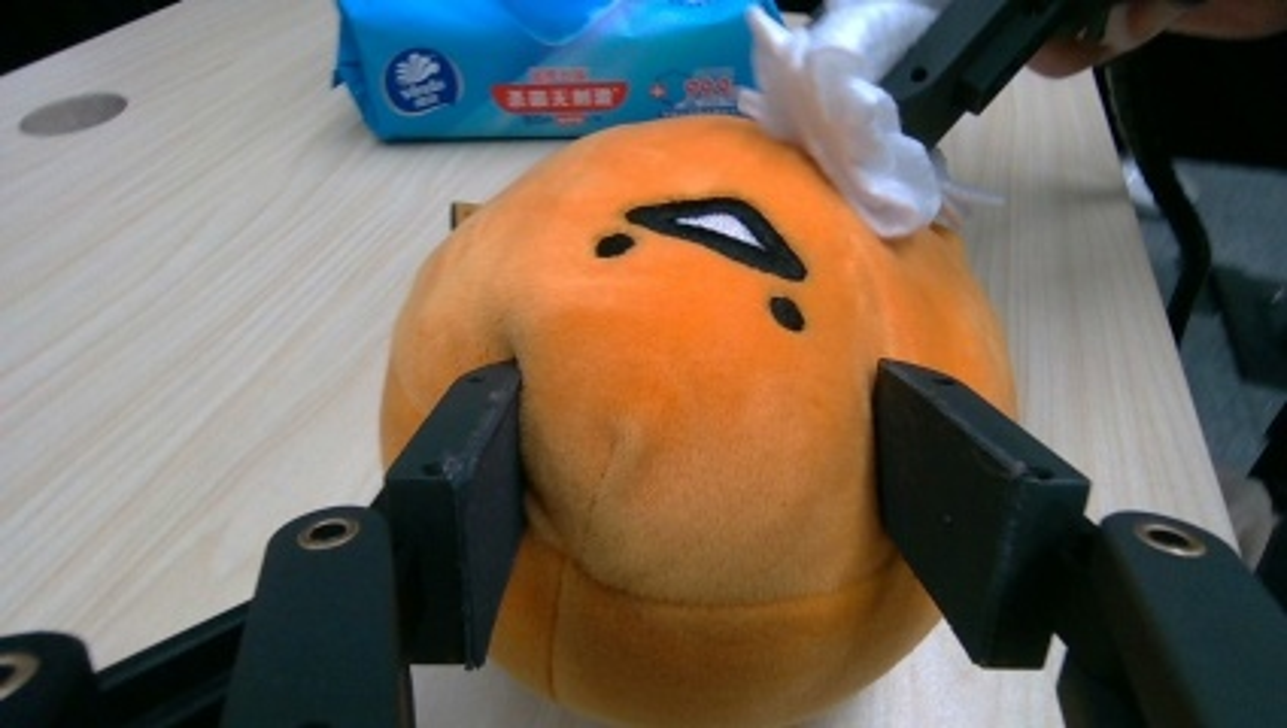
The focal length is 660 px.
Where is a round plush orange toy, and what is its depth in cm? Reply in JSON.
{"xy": [693, 298], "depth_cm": 8.4}
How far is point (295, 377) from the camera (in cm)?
21.6
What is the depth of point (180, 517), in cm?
18.1
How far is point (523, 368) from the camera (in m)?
0.085
